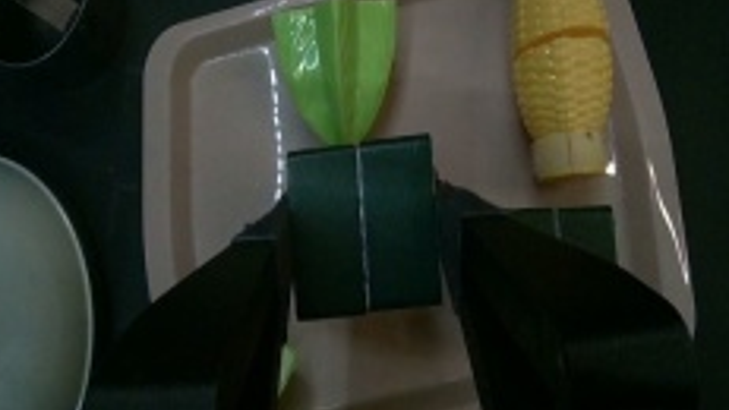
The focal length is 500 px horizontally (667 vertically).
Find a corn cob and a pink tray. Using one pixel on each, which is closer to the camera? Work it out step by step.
Corn cob: pixel (566, 45), depth: about 21.0 cm
Pink tray: pixel (203, 77), depth: about 24.6 cm
Compare the depths: 21.0 < 24.6
Closer: corn cob
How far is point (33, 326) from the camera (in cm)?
21.1
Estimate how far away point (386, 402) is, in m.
0.215
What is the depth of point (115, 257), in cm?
23.4
